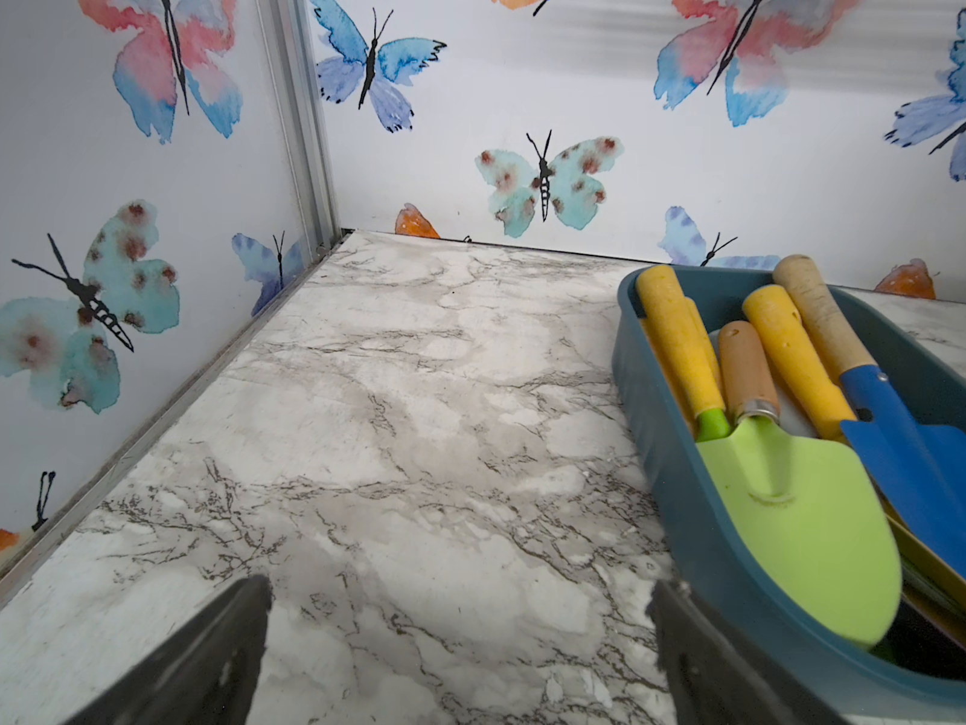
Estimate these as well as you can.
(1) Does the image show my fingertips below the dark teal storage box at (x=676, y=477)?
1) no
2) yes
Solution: 2) yes
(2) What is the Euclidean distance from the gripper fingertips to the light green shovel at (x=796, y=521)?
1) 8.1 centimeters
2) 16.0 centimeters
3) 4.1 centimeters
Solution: 2) 16.0 centimeters
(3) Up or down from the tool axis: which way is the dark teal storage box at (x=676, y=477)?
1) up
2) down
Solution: 2) down
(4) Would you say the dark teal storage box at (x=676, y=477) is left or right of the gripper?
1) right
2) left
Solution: 1) right
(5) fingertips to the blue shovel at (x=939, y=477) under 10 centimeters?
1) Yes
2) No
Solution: 2) No
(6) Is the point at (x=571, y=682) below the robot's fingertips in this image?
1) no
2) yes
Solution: 2) yes
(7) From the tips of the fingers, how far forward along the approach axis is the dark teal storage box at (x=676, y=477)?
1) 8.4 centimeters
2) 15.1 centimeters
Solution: 1) 8.4 centimeters
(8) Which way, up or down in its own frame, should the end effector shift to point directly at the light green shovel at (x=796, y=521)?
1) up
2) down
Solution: 2) down
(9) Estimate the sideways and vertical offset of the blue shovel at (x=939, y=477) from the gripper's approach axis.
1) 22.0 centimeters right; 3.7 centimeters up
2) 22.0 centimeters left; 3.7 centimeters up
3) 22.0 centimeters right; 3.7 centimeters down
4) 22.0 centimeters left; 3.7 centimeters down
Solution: 3) 22.0 centimeters right; 3.7 centimeters down
